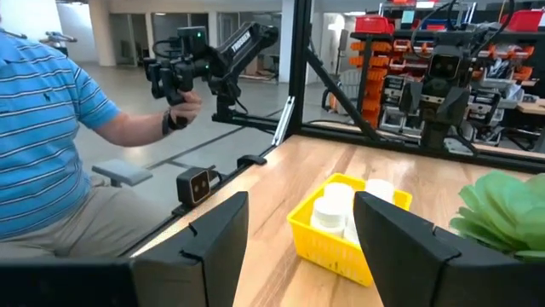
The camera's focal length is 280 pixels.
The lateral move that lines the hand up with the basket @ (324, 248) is four centimetres to the right.
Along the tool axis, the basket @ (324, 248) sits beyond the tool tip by fifteen centimetres.
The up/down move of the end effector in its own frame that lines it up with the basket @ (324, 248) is fourteen centimetres down.
